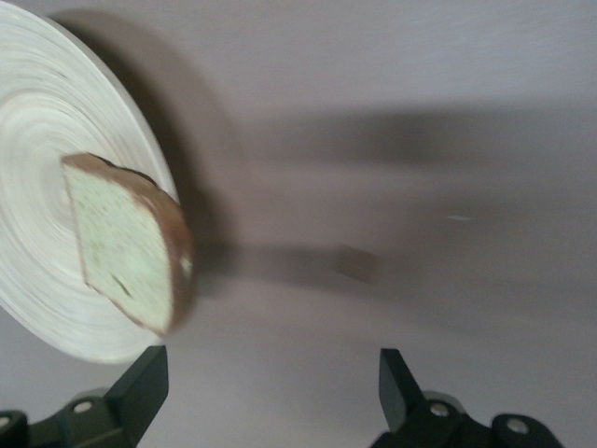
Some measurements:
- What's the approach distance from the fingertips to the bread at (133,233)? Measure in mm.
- About 86 mm.
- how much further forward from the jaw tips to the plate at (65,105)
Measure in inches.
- The plate at (65,105): 5.1 in.
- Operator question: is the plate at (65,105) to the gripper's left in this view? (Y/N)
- Y
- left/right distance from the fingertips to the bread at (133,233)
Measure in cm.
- Approximately 10.1 cm left.
